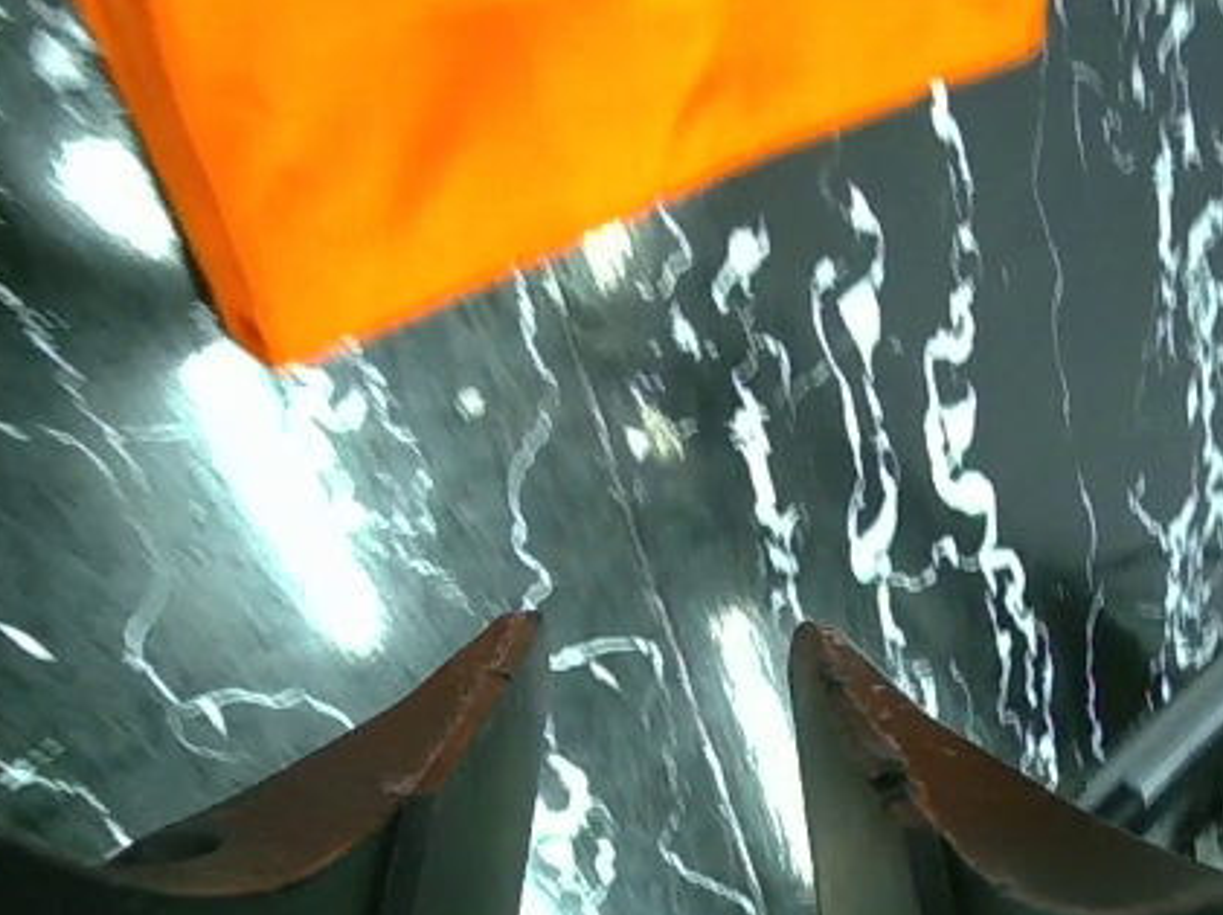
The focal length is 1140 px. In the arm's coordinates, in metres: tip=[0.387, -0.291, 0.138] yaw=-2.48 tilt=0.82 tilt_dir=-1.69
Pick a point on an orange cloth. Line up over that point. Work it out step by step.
Orange cloth: at (428, 30)
Spot straight below the gripper: (329, 431)
Error right in the image: about 0.014 m
Error up in the image: about 0.079 m
Image right, in the arm's axes = (cos(yaw), sin(yaw)) = (cos(-2.48), sin(-2.48)) = (-0.789, -0.614)
Image up, in the arm's axes = (-sin(yaw), cos(yaw)) = (0.614, -0.789)
Move = error right * image right + error up * image up = 0.014 * (-0.789, -0.614) + 0.079 * (0.614, -0.789) = (0.037, -0.071) m
New position = tip + move = (0.387, -0.291) + (0.037, -0.071) = (0.424, -0.362) m
Length of the move = sqrt(0.037^2 + (-0.071)^2) = 0.080 m
Lined up before the move (within 0.02 m)? 0.080 >= 0.02, so no
